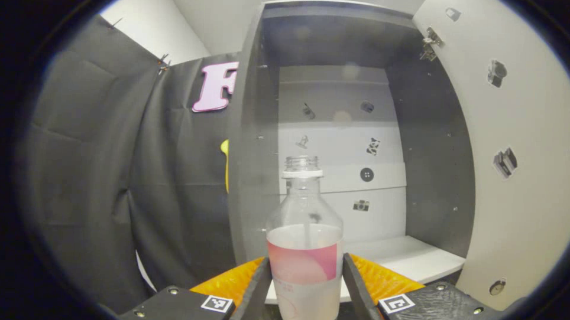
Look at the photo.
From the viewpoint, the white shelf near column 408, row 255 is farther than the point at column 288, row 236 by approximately 182 mm.
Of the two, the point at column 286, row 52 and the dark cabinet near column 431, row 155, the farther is the point at column 286, row 52.
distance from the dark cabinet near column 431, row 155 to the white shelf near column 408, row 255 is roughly 269 mm
